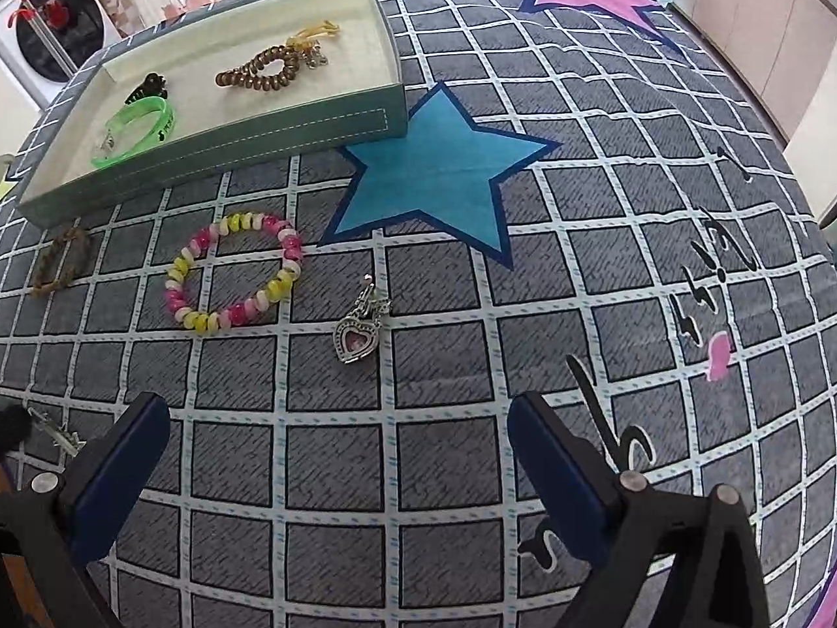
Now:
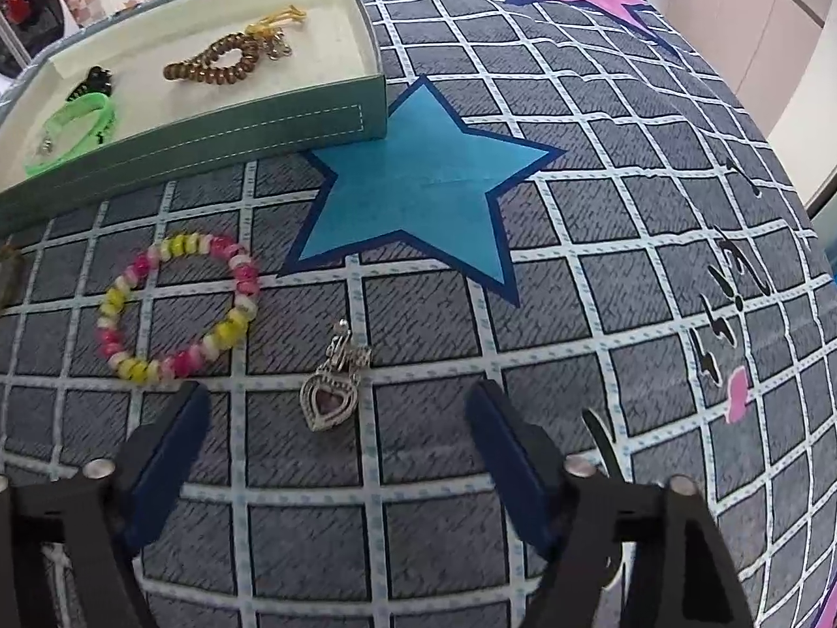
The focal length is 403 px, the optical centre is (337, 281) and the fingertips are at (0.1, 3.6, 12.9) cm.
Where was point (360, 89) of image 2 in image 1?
[385, 95]
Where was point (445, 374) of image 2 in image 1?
[450, 321]
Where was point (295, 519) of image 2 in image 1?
[325, 438]
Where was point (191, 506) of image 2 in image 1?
[239, 430]
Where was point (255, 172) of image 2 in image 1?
[298, 164]
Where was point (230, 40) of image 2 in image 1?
[273, 52]
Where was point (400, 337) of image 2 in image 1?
[414, 293]
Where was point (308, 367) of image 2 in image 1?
[340, 315]
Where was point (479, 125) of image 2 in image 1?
[487, 123]
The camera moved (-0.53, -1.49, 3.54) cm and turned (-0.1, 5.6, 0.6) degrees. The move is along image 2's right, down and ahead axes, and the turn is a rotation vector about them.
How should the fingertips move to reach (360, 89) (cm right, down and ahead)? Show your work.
Match in image 1: (385, 95)
Lens distortion: too large to triangulate
Depth: about 15.2 cm
Right of the camera: about 1.0 cm
Down from the camera: about -7.9 cm
Offset = (right, down, depth) - fingertips = (1.0, -7.9, 15.2) - (0.1, 3.6, 12.9) = (0.9, -11.5, 2.3) cm
Is that point where the fingertips would close? no
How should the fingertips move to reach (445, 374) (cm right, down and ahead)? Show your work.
Match in image 1: (450, 321)
Lens distortion: small
With the camera's turn undone = (450, 321) rotated by (0.1, -5.6, -0.6) degrees = (409, 318)
Parallax in y = 318 - 374 = -56 px
Pixels from centre = 318 - 281 = 37 px
Depth = (focal length * move down - pixels from centre * move ahead) / parallax = (403 * (-1.49) - 37 * 3.54) / (-56) = (-600.47 - 130.98) / (-56) = -731.45 / (-56) = 13.1 cm
Right of the camera: about 3.7 cm
Down from the camera: about 3.1 cm
Offset = (right, down, depth) - fingertips = (3.7, 3.1, 13.1) - (0.1, 3.6, 12.9) = (3.6, -0.5, 0.2) cm
Is that point where the fingertips would close? maybe
